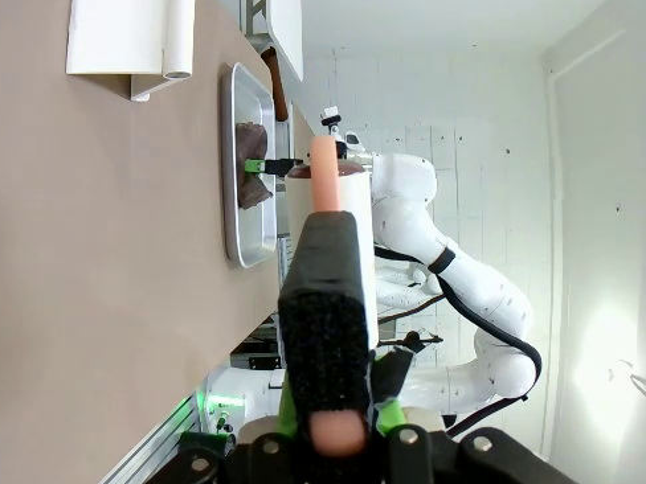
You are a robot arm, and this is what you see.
Along the viewing direction, how far away is the stand located at x=127, y=37, in cm? Leave out the unit. -> 36.7
Camera-to-surface at x=546, y=341 range, in cm? Leave out the unit. -> 400.8
The surface at x=211, y=210 — depth, in cm? Leave out the unit. -> 71.6
how far apart the surface at x=209, y=17 and the stand located at x=127, y=37
(Unit: cm) Leave out the unit. -> 38.8
what is distance between the surface at x=515, y=115 and the surface at x=618, y=33
(Unit: cm) Leave out the unit. -> 153.4
